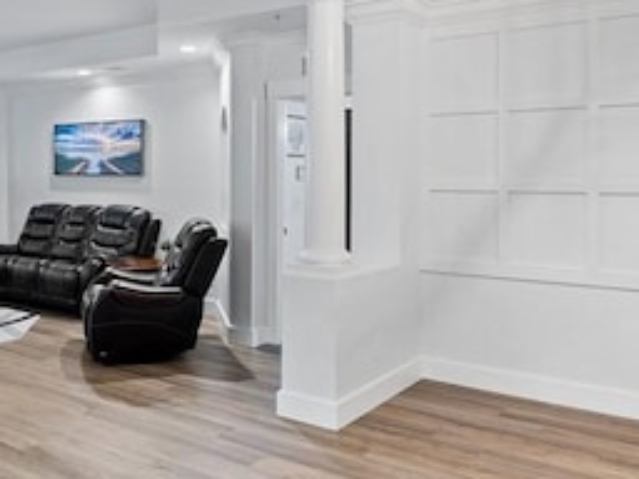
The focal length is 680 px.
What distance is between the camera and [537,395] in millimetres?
4274

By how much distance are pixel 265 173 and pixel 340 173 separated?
180 centimetres

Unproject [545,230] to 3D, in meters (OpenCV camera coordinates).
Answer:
(1.34, -0.07, 4.23)

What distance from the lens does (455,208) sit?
177 inches

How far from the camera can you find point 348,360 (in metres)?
3.86

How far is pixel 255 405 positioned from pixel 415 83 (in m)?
2.29

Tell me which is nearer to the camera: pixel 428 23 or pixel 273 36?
pixel 428 23

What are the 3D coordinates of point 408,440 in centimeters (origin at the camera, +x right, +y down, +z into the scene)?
(44, 102, 361)

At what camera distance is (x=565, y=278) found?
4.16 m

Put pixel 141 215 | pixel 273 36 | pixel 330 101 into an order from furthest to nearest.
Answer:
pixel 141 215
pixel 273 36
pixel 330 101

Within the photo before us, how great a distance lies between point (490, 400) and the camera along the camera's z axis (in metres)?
4.26

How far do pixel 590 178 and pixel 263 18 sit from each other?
2.48 m

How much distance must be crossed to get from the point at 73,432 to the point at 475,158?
2.88 meters

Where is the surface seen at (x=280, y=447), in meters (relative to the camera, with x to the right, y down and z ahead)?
(-0.21, 1.04, 3.46)

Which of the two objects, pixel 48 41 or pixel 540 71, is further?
pixel 48 41

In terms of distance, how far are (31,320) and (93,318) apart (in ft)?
5.97

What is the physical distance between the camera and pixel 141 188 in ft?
25.1

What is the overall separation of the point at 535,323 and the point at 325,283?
139 cm

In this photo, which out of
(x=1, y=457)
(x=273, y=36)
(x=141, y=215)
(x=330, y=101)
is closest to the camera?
(x=1, y=457)

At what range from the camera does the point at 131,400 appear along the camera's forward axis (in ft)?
13.4

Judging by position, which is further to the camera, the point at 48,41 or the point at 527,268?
the point at 48,41

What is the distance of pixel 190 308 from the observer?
5.09 meters

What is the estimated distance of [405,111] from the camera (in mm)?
4383
